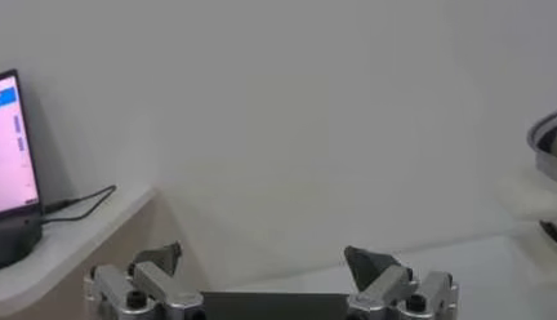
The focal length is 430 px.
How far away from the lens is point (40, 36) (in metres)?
0.674

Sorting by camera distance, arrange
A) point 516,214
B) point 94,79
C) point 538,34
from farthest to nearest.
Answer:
point 94,79
point 538,34
point 516,214

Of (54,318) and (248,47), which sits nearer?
(248,47)

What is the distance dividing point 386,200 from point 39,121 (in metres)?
0.594

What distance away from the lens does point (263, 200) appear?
685 mm

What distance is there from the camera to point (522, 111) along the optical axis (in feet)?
2.026

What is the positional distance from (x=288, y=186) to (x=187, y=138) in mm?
179

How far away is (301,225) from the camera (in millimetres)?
686

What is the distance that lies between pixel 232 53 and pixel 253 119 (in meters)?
0.105

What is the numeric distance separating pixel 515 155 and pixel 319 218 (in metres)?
0.295

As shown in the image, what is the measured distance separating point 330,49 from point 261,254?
0.343 m

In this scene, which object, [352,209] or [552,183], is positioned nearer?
[552,183]

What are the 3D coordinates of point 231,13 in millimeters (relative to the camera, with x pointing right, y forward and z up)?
(-72, 633, 220)

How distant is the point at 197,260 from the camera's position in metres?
0.721

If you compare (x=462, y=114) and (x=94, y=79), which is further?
(x=94, y=79)

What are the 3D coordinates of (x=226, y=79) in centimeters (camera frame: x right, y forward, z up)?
(-8.2, 65.4, 12.4)

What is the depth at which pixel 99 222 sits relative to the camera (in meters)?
0.547

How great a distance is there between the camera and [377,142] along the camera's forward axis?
64.7cm

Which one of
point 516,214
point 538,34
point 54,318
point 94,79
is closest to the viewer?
point 516,214

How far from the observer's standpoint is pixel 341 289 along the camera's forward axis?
61.8 centimetres

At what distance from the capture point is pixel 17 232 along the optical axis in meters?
0.490

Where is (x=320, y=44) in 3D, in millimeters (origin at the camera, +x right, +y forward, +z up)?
(60, 628, 169)

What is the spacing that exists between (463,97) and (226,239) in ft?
1.383
